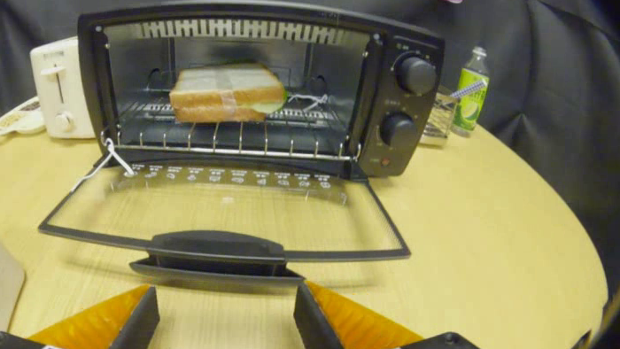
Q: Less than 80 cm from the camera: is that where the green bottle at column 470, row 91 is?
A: yes
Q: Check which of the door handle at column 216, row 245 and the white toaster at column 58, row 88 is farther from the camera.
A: the white toaster
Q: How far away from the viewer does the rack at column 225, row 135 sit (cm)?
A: approx. 30.3 cm
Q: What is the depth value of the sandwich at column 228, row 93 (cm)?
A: approx. 24.5 cm
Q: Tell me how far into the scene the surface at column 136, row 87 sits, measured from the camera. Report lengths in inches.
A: approx. 11.4 in
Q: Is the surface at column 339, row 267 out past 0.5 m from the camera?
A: no
